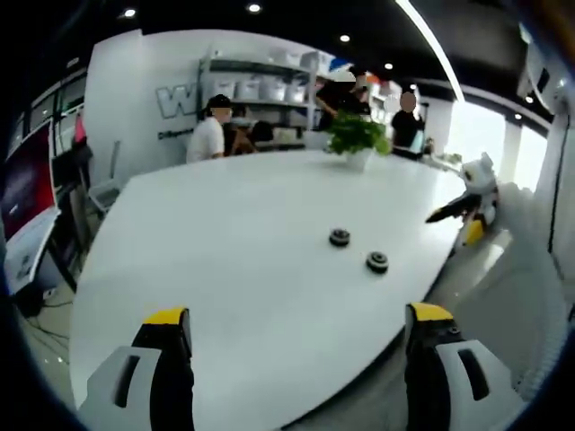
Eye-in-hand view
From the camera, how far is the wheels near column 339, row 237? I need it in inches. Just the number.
13.9

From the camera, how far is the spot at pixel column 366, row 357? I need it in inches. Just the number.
6.6

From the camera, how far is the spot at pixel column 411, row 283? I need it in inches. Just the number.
10.6

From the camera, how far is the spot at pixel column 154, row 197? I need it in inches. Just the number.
21.3

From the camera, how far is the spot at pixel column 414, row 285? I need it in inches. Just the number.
10.4

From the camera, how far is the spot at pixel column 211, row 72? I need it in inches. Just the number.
69.6

